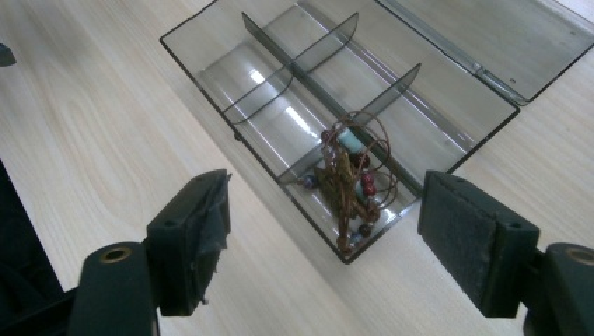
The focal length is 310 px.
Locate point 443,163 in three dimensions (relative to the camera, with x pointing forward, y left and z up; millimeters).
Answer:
(197, -95, 3)

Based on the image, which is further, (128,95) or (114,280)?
(128,95)

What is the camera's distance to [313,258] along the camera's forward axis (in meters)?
0.188

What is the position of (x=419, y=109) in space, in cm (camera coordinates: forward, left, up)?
(21.0, -8.5, 4.0)

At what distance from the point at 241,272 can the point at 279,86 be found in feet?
0.430

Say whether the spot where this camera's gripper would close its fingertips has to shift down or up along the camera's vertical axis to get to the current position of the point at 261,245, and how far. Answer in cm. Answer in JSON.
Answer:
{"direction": "down", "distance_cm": 4.3}

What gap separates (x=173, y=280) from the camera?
0.223ft

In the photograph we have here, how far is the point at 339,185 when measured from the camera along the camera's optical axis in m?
0.169

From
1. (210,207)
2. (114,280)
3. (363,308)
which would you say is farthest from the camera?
(363,308)

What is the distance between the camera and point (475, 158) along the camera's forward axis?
7.75 inches

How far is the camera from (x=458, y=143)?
0.200 metres

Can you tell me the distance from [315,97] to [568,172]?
168mm

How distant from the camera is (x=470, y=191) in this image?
0.081 meters

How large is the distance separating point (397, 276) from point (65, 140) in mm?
260

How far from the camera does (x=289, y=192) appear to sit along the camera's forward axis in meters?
0.200

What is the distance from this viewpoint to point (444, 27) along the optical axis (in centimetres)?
22.9

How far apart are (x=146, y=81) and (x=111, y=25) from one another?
0.075 metres

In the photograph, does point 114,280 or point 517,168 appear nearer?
point 114,280

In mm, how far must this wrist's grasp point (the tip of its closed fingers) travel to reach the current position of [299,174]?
83

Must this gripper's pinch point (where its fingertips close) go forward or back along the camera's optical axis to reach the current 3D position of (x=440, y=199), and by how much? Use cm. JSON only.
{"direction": "back", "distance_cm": 2.5}

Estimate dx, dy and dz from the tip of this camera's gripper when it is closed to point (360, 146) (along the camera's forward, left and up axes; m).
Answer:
(0.072, -0.030, 0.020)

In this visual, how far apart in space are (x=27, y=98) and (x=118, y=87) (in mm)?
80

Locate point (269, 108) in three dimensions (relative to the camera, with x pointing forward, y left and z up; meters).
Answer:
(0.223, 0.019, 0.043)

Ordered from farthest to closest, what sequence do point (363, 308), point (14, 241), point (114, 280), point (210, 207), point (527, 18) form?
point (14, 241)
point (527, 18)
point (363, 308)
point (210, 207)
point (114, 280)

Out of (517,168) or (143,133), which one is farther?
(143,133)

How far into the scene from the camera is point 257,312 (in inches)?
7.16

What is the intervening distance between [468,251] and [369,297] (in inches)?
4.57
